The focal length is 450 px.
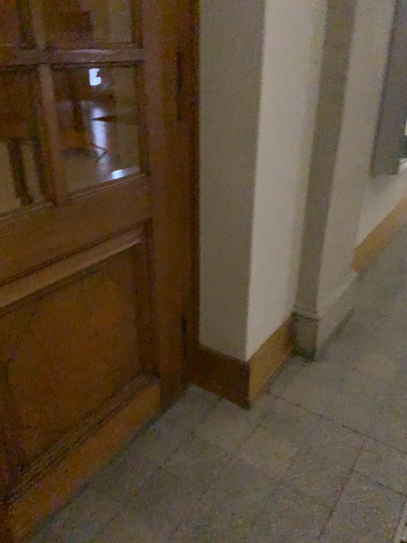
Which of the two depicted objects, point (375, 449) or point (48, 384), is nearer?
point (48, 384)

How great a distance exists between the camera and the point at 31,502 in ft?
4.65

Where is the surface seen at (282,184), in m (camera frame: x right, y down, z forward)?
(0.33, -0.33, 1.85)

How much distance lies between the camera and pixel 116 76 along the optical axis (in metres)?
1.78

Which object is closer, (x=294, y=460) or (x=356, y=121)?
(x=294, y=460)

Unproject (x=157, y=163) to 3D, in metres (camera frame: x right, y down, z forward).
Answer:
(-0.15, -0.34, 1.51)

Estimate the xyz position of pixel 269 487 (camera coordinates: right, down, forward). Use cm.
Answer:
(24, 80, 163)

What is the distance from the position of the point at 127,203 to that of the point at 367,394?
55.6 inches

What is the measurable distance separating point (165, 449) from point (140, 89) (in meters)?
1.34

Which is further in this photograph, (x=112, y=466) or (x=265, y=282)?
(x=265, y=282)

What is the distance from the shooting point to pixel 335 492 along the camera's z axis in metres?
1.62

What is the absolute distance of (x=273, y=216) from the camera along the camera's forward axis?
1.90 metres

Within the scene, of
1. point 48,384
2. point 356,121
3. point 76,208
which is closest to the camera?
point 76,208

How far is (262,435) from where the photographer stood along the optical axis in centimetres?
185

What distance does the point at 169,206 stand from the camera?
1.64 meters

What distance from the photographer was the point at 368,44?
1838mm

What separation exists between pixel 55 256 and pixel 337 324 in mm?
1805

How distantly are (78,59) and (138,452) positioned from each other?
141 cm

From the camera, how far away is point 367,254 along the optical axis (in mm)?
3344

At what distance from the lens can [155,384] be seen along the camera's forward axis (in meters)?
1.86

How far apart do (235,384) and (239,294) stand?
1.46ft

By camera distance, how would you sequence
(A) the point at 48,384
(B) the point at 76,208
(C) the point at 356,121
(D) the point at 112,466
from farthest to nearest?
(C) the point at 356,121 > (D) the point at 112,466 > (A) the point at 48,384 > (B) the point at 76,208

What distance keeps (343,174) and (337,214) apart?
208 millimetres
